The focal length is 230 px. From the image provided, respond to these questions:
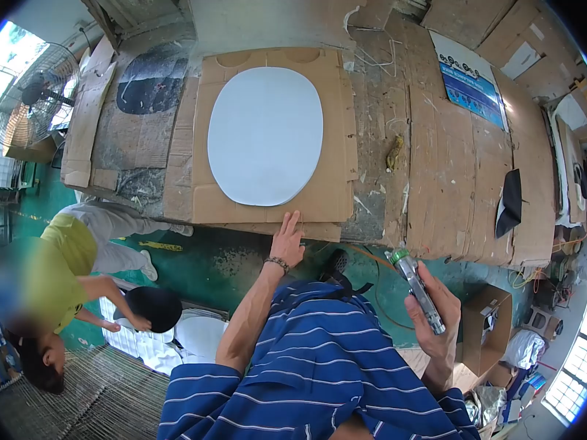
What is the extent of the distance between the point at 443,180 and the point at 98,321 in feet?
5.91

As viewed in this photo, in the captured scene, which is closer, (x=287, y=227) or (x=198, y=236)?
(x=287, y=227)

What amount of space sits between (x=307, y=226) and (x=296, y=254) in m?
0.13

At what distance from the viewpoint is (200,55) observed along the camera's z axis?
634 mm

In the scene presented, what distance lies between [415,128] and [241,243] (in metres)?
1.19

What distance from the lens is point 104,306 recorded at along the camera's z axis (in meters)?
1.29

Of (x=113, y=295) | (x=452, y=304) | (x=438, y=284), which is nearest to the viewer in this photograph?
(x=452, y=304)

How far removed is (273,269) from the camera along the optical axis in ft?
1.70

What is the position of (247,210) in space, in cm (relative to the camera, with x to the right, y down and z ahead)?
(-13.9, -3.0, 66.8)

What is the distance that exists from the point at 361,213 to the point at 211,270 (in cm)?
113.2

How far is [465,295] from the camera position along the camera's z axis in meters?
1.40

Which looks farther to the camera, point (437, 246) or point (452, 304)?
point (437, 246)

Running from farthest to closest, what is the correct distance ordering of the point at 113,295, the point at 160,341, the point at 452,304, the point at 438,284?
the point at 160,341, the point at 113,295, the point at 438,284, the point at 452,304

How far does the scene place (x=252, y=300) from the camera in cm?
45.5

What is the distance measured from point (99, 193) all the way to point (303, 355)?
989 millimetres

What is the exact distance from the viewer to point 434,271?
4.846 feet

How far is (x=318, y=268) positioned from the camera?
1389 millimetres

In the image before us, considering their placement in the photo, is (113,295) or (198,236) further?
(198,236)

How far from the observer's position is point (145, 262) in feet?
4.50

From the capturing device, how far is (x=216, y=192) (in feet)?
2.17

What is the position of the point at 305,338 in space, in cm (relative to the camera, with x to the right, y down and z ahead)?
(2.4, 21.8, 37.1)

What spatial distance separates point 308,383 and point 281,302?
0.27 meters

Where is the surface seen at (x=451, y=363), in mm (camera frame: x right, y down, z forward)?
(246, 216, 226)
